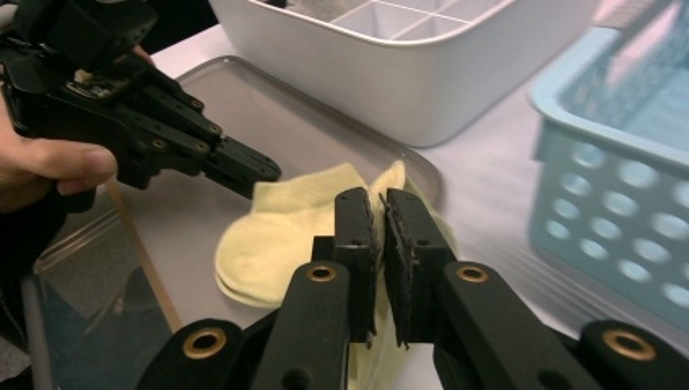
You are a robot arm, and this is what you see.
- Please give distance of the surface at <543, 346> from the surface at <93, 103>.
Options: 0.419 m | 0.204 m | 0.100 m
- 0.204 m
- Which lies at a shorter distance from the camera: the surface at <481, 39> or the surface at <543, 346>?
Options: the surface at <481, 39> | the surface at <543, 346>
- the surface at <543, 346>
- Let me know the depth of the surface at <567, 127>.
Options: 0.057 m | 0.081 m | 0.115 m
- 0.115 m
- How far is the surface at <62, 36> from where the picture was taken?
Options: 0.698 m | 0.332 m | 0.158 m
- 0.158 m
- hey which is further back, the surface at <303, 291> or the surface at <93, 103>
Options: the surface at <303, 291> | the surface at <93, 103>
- the surface at <93, 103>
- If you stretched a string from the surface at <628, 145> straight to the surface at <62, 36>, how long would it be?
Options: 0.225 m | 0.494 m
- 0.225 m
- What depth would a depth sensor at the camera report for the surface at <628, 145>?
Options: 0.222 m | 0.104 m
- 0.104 m
